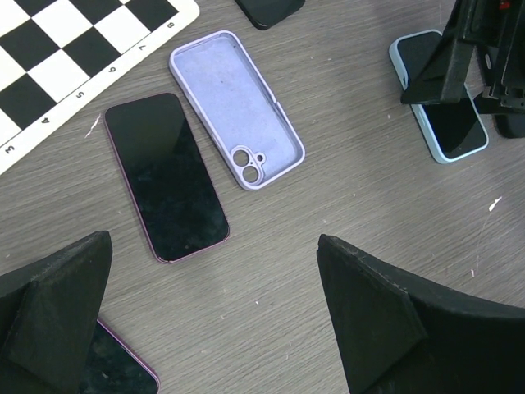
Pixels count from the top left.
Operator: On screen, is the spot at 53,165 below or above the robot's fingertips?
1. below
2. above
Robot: 2.
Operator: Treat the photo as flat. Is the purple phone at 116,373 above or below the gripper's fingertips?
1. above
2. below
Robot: 2.
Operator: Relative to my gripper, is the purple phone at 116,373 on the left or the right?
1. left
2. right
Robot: 1.
